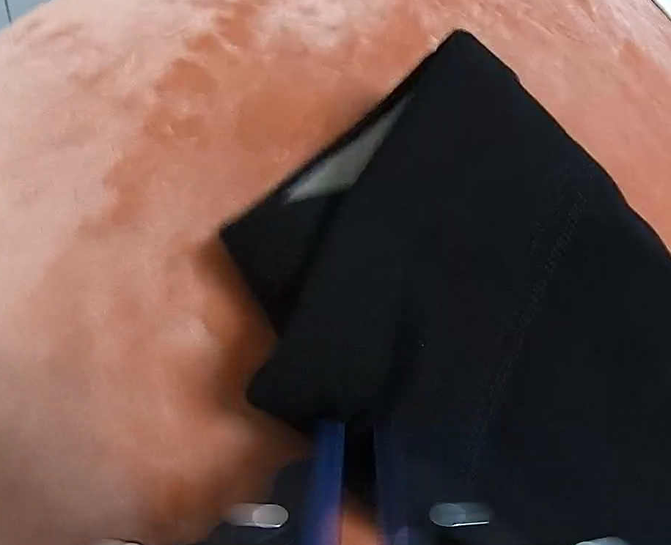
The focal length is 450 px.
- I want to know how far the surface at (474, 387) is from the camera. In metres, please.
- 0.140 metres
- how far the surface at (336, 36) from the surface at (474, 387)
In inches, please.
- 7.2 inches
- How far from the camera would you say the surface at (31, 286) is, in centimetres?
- 12.7 centimetres
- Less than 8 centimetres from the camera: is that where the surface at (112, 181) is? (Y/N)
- N
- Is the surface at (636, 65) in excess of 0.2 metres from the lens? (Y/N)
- Y
